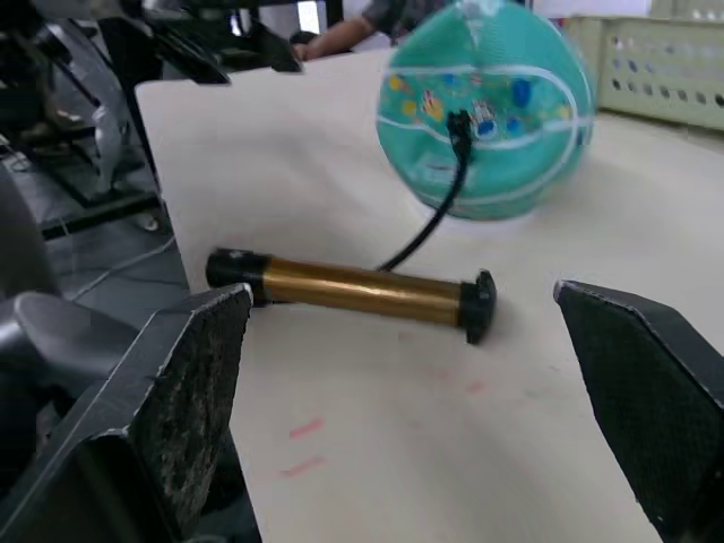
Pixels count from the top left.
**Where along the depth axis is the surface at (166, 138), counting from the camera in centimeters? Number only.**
58.0

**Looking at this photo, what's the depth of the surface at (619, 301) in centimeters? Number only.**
8.0

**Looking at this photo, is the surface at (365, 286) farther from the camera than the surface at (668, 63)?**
nope

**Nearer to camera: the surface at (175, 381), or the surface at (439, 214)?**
surface at (175, 381)

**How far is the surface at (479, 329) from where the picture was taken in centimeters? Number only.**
27.2

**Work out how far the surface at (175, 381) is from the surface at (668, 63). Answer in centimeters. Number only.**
60.3

